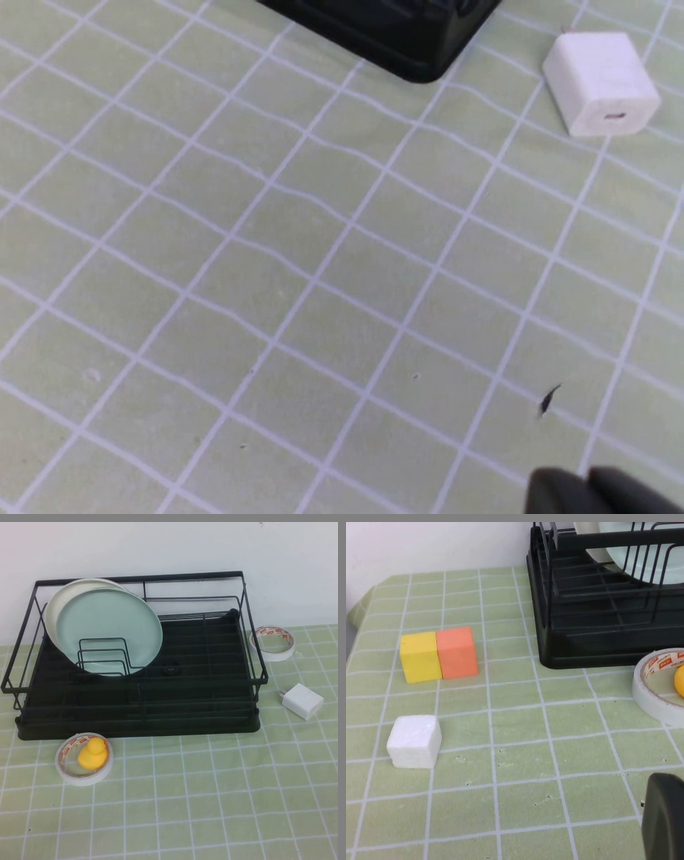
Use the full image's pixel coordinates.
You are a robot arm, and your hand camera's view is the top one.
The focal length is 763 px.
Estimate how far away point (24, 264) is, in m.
0.351
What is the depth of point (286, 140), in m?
0.409
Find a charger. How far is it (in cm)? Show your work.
Location: (602, 82)
Edge pixels: (579, 32), (623, 135)
Span in pixels = √((623 − 579)² + (135 − 32)²) = 112 px
Physical span ≈ 6.4 cm
Distance = focal length × physical span / span in pixels = 763 × 6.4 / 112 = 43.6 cm
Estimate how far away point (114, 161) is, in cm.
38.7
